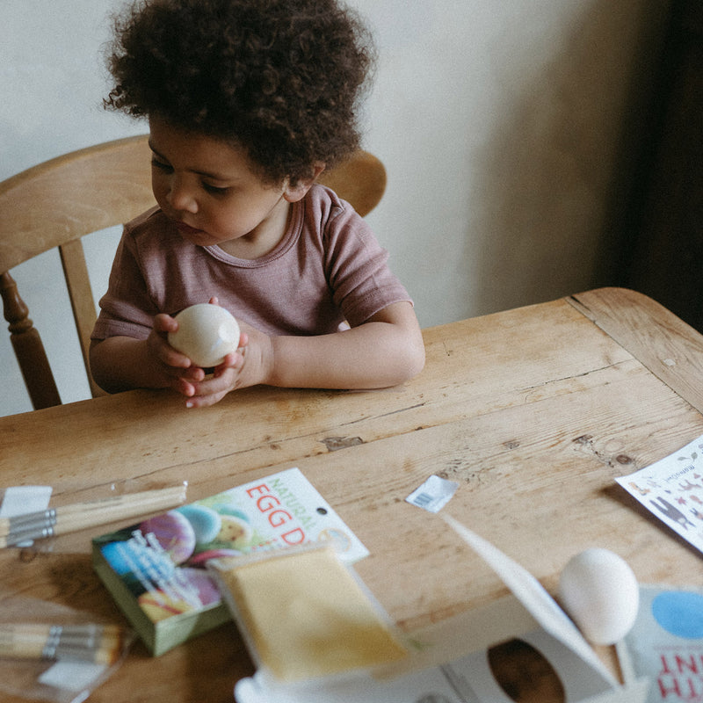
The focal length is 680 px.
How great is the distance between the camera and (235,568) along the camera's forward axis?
50 centimetres

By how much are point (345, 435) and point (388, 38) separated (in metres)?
0.87

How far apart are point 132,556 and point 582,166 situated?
142 centimetres

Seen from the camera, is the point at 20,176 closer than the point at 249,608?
No

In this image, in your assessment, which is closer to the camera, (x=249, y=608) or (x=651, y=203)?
(x=249, y=608)

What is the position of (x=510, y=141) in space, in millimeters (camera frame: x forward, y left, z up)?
(1475, -345, 457)

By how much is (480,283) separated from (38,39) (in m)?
1.07

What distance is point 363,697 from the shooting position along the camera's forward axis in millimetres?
431

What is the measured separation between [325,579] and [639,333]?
0.54 m

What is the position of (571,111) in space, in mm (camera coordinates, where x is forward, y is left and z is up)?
(1497, -487, 531)

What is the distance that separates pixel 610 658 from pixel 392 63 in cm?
111

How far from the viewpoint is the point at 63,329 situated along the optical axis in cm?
129

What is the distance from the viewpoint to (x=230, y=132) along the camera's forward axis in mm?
656

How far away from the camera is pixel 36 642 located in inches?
18.0

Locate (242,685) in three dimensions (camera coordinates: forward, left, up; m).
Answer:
(0.43, 0.07, -0.21)

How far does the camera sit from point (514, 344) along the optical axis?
2.71ft

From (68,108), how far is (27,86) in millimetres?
65

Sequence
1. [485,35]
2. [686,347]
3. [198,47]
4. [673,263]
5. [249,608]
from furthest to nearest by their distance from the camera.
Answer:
[673,263], [485,35], [686,347], [198,47], [249,608]

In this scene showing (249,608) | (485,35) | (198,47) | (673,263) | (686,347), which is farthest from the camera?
(673,263)

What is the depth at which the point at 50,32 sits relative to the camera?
102 cm

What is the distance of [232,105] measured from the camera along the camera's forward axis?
64cm

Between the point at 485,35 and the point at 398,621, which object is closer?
the point at 398,621

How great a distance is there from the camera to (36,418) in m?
0.69
